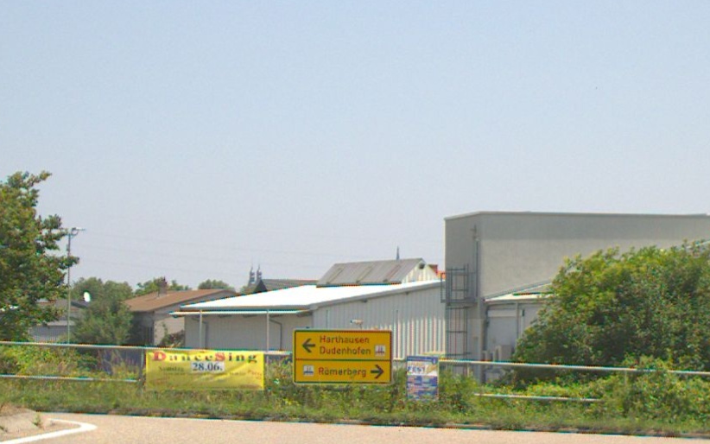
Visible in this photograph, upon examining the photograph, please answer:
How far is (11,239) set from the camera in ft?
180

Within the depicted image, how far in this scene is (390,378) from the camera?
53.9 meters

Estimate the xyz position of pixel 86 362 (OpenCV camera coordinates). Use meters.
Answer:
(-4.85, 2.52, 53.50)

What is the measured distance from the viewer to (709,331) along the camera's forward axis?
66.1 m

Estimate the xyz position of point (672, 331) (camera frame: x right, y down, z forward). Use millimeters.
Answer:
(7024, 2394, 65481)

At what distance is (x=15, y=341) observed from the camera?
54470 mm

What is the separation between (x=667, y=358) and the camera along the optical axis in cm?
5501

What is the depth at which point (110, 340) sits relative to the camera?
174 ft

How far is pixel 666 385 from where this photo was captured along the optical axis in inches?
2150

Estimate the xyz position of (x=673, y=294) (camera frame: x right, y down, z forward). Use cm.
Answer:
(710, 160, 6600)

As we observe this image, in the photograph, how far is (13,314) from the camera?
56532 millimetres

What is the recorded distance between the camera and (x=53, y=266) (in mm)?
55933
